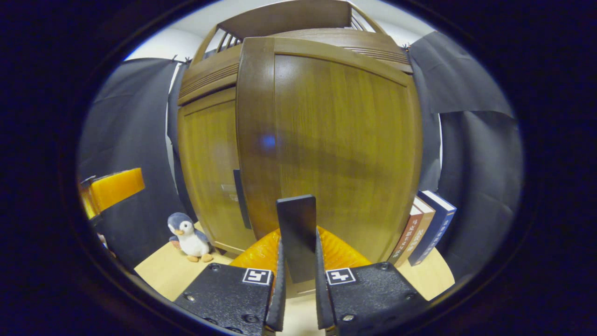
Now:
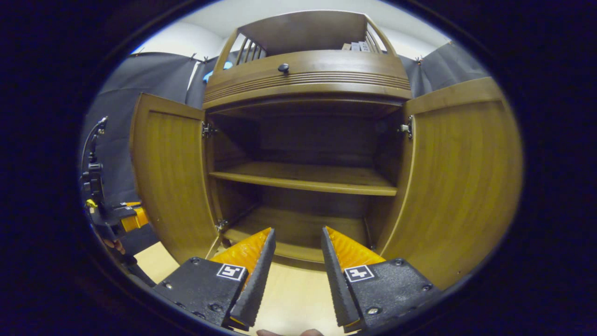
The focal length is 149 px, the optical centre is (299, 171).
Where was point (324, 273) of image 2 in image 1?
hidden
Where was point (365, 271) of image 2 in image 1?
on the gripper
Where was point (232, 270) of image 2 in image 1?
on the gripper
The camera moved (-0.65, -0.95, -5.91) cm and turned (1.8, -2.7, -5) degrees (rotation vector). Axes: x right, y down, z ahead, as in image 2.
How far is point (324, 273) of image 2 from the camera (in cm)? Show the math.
In image 1: hidden, so can't triangulate
Estimated depth ≈ 42.7 cm
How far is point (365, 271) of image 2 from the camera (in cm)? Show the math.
In image 1: it moves with the camera, so can't triangulate
Estimated depth ≈ 6.1 cm
